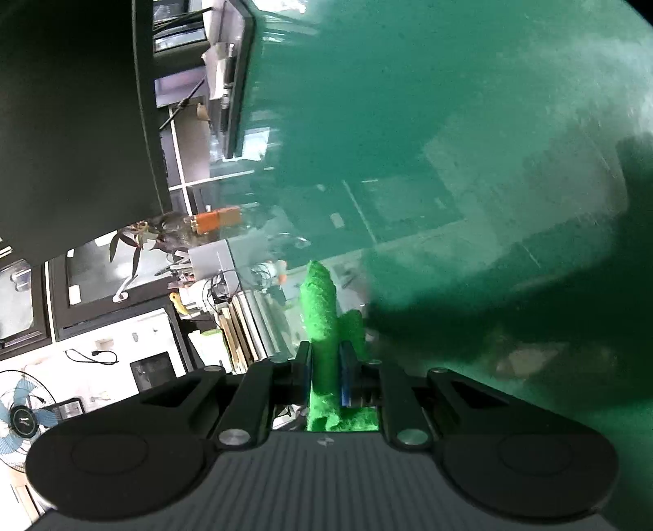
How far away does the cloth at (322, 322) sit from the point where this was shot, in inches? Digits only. 5.9
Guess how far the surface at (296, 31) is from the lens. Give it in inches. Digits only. 6.8
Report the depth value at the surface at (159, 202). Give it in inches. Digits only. 19.2
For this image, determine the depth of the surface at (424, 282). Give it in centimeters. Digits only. 14.7
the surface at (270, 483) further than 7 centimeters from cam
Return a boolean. False
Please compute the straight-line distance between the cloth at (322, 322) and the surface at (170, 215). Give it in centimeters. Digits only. 76.6
